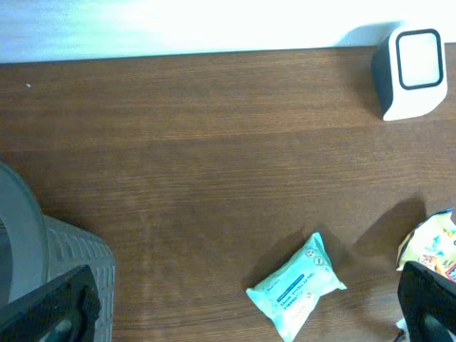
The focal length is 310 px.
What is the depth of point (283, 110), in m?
0.51
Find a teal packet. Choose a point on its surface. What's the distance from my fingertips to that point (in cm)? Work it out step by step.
Where the fingertips would meet: at (247, 281), depth ≈ 9.5 cm
Teal packet: at (285, 295), depth ≈ 41.6 cm
Ahead = object depth − fingertip depth = 41.6 − 9.5 = 32.1 cm
Right of the fingertips ≈ 4.8 cm
Down from the fingertips ≈ 13.4 cm
Straight-line distance = √(ahead² + right² + down²) = √(32.1² + 4.8² + 13.4²) = 35.1 cm
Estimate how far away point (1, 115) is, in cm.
47.2
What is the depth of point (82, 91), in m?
0.49
